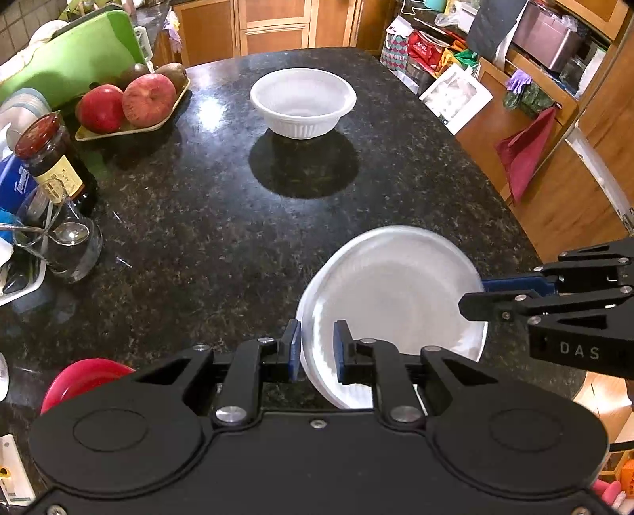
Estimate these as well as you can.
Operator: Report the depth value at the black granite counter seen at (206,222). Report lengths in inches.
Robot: 11.5
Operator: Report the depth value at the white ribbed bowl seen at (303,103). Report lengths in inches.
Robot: 14.8
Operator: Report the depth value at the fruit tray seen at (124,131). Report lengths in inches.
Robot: 13.3
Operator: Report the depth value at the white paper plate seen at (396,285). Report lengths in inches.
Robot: 7.4
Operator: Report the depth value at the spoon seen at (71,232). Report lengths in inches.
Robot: 9.3
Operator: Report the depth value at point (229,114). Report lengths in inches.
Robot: 14.9
